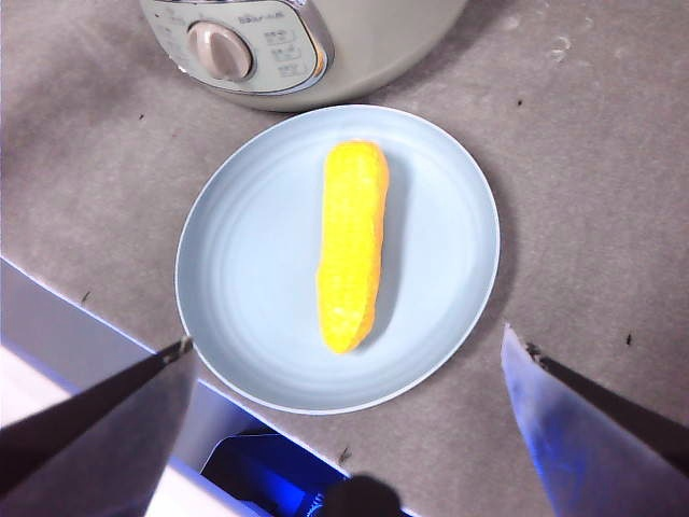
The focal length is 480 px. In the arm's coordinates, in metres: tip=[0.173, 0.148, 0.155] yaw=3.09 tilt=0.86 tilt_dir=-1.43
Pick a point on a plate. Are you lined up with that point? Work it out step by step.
Plate: pixel (247, 268)
Going straight down, the gripper lands at: (409, 426)
Gap right in the image ≈ -0.101 m
Gap up in the image ≈ 0.100 m
Image right, in the arm's axes = (cos(yaw), sin(yaw)) = (cos(3.09), sin(3.09)) = (-0.999, 0.052)
Image up, in the arm's axes = (-sin(yaw), cos(yaw)) = (-0.052, -0.999)
Move = gap right × image right + gap up × image up = -0.101 × (-0.999, 0.052) + 0.100 × (-0.052, -0.999) = (0.096, -0.105) m
Goal = tip + move = (0.173, 0.148) + (0.096, -0.105) = (0.269, 0.043) m
Distance to move = √(0.096² + (-0.105)²) = 0.142 m
Lined up (within 0.02 m)? 0.142 ≥ 0.02, so no
